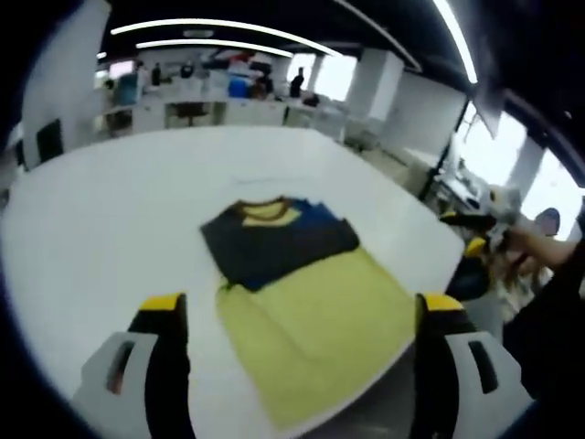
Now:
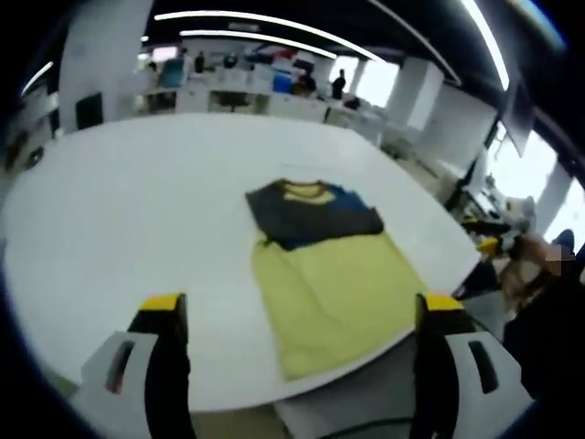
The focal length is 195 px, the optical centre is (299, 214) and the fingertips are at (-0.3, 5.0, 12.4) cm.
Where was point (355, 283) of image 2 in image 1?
[334, 314]
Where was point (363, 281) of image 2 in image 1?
[343, 310]
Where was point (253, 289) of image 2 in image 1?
[223, 342]
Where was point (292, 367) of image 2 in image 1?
[280, 417]
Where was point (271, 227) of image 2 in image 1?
[233, 265]
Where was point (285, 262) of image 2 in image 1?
[253, 306]
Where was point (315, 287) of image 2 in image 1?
[291, 329]
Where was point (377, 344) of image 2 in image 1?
[367, 377]
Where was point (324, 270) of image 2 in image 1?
[298, 306]
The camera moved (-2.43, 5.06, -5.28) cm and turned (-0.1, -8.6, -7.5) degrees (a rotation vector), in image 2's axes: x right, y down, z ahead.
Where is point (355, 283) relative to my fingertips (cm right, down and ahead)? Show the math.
Match in image 1: (334, 314)
Lens distortion: too large to triangulate
Depth by eye ~ 34.1 cm
Right of the camera ~ 10.4 cm
Down from the camera ~ 12.9 cm
From the fingertips = (right, down, depth) - fingertips = (10.4, 12.9, 34.1) - (-0.3, 5.0, 12.4) = (10.7, 7.9, 21.7) cm
Would closing now pinch that exact spot? no
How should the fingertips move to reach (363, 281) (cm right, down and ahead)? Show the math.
Match in image 1: (343, 310)
Lens distortion: too large to triangulate
Depth by eye ~ 34.9 cm
Right of the camera ~ 12.3 cm
Down from the camera ~ 12.9 cm
From the fingertips = (right, down, depth) - fingertips = (12.3, 12.9, 34.9) - (-0.3, 5.0, 12.4) = (12.6, 7.9, 22.5) cm
Would closing now pinch that exact spot? no
